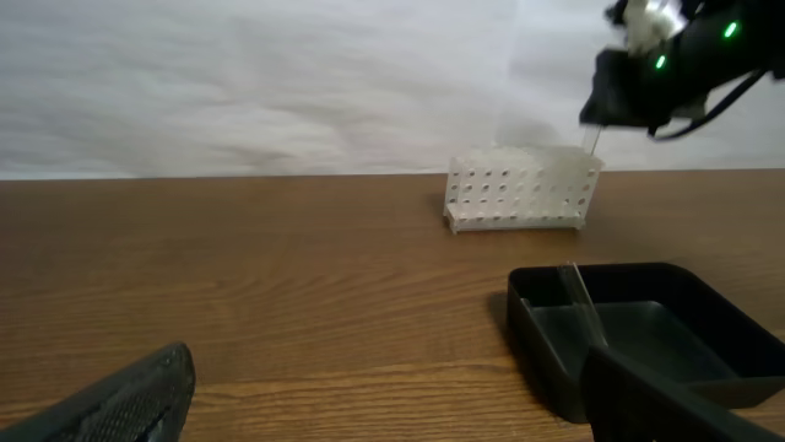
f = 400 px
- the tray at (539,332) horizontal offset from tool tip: right: 108 mm
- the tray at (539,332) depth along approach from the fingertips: 170 mm
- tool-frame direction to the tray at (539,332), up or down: down
